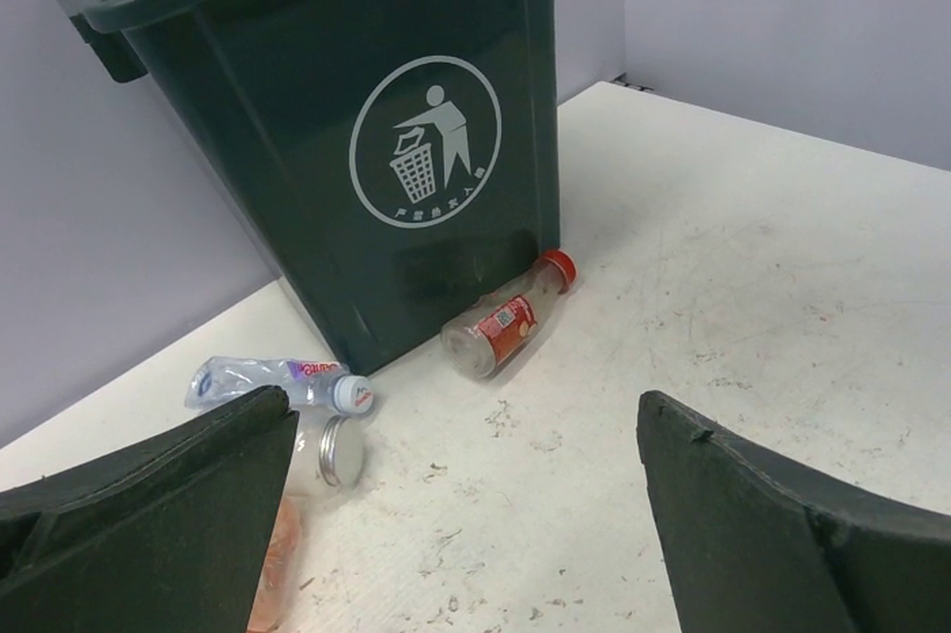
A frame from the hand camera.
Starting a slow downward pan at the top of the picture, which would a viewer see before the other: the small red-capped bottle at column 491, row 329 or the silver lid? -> the small red-capped bottle
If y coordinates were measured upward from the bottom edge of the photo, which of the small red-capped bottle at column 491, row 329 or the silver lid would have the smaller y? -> the silver lid
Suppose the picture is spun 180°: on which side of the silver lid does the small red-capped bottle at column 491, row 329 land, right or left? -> left
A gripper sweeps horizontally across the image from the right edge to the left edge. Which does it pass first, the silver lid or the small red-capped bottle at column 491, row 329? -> the small red-capped bottle
